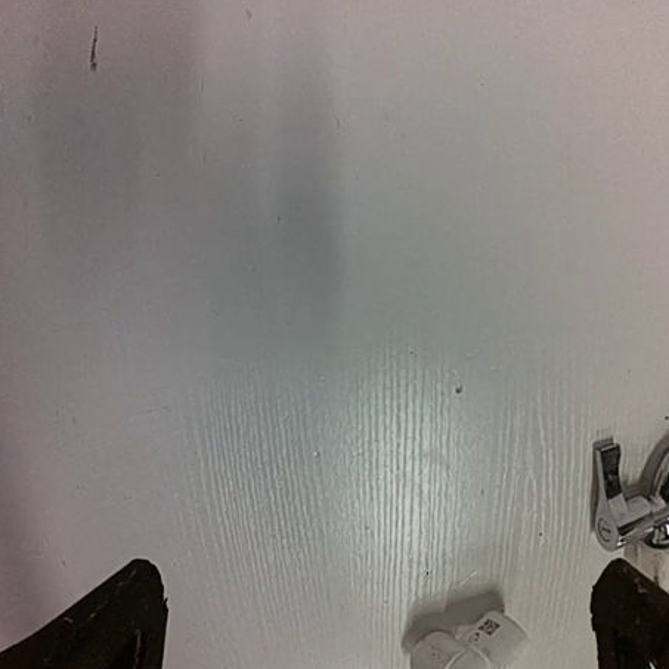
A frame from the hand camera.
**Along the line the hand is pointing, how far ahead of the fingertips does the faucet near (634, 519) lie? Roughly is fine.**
131 millimeters

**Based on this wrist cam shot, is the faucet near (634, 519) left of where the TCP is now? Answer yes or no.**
no

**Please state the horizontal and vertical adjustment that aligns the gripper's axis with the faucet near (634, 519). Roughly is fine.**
151 millimeters right / 126 millimeters down

